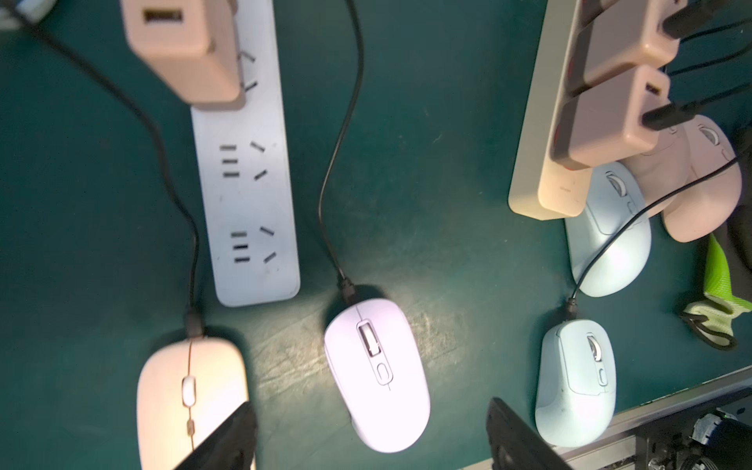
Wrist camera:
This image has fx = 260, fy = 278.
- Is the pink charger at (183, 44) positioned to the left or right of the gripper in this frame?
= left
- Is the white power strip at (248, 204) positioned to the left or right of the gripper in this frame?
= left
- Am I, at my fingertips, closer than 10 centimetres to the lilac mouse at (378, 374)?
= yes
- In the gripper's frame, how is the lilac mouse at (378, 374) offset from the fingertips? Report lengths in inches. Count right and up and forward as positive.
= (0.2, -1.9, 2.1)
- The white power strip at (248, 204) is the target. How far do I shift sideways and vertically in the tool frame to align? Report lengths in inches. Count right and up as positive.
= (-2.6, 1.9)
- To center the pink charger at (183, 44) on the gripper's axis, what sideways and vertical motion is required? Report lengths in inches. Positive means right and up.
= (-2.5, 4.2)
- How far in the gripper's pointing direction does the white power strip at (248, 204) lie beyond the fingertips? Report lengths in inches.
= 2.9
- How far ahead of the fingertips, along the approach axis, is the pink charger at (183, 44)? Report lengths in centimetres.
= 4.9
